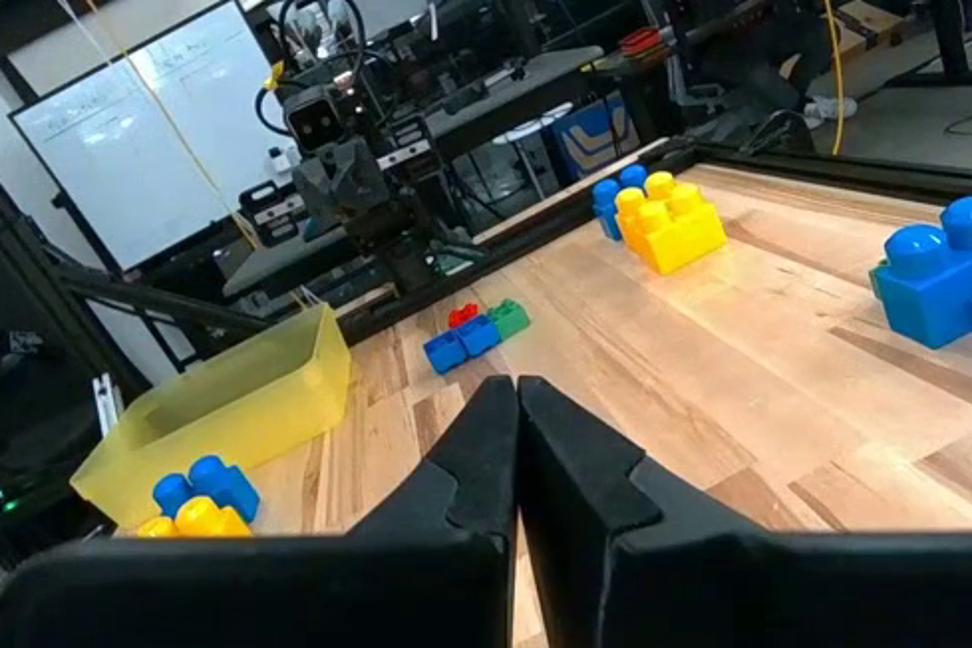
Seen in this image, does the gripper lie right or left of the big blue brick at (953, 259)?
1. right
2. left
2

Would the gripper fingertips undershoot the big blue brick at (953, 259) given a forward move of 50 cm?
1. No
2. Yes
1

